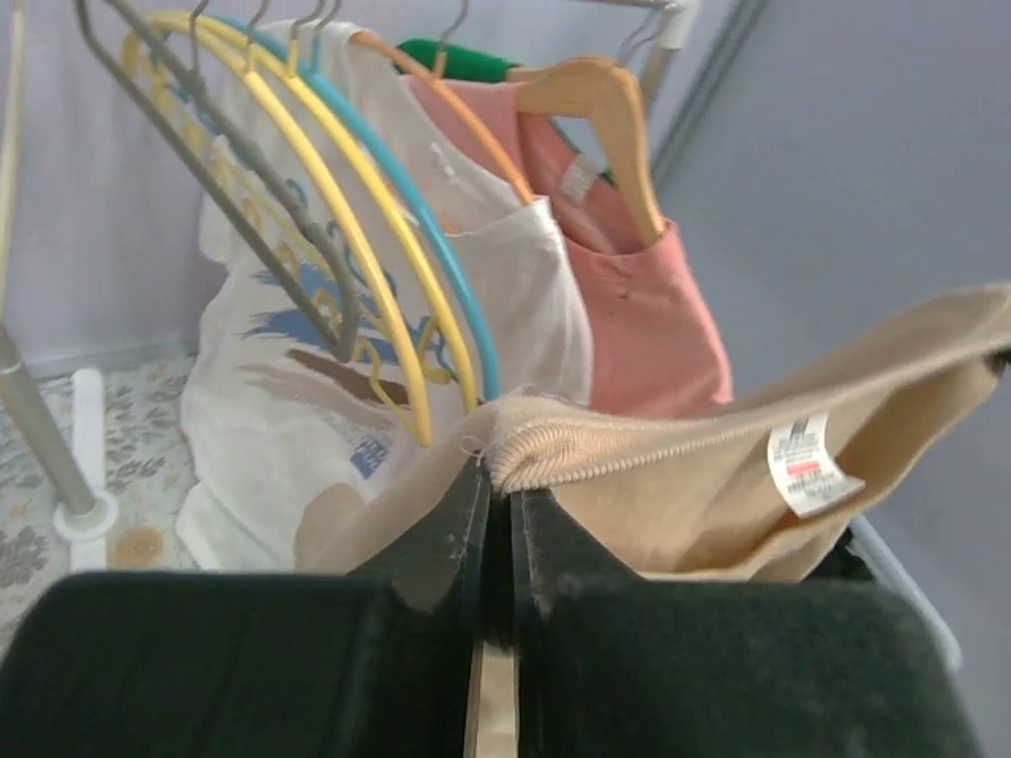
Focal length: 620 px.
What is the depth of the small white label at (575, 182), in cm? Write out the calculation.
Actual span ≈ 3.7 cm
Endpoints: (566, 196), (591, 159)
Span in pixels = √((591 - 566)² + (196 - 159)²) = 45 px
Depth = focal length × actual span / span in pixels = 620 × 3.7 / 45 = 51.0 cm
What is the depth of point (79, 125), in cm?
53.2
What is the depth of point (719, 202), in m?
0.885
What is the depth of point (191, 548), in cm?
62.5
